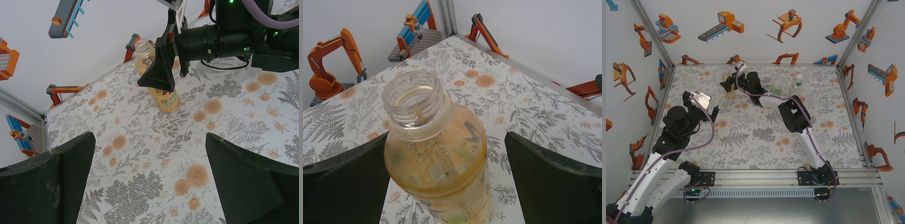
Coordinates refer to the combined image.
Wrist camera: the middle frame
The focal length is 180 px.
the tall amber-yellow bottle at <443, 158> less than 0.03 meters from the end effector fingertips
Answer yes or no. No
